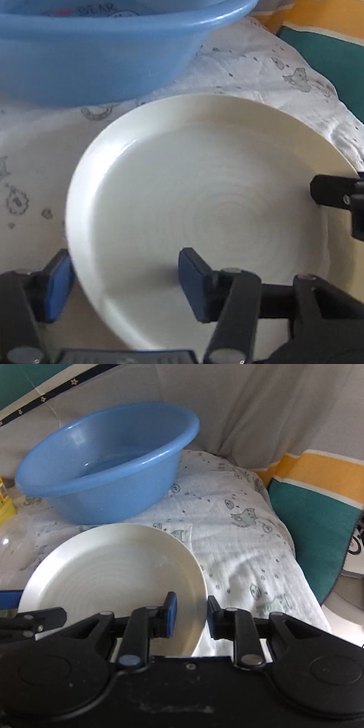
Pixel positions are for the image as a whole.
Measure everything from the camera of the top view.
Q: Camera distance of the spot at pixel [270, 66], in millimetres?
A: 314mm.
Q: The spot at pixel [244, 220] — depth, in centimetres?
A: 18.9cm.
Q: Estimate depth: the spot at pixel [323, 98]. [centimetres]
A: 30.9cm.
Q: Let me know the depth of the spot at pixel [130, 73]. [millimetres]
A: 213mm.
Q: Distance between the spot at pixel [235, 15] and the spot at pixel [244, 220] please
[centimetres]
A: 11.8cm.
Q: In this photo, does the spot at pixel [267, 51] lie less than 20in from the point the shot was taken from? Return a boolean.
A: True
